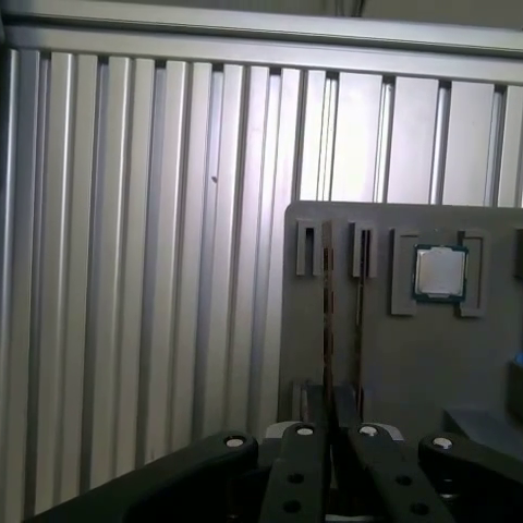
Tell me if the square processor would slide into a 50 millimetres opening without touching the sides. Answer yes or no.
=> Yes.
what depth is the square processor at
Report lengths in millimeters. Number only.
=> 284
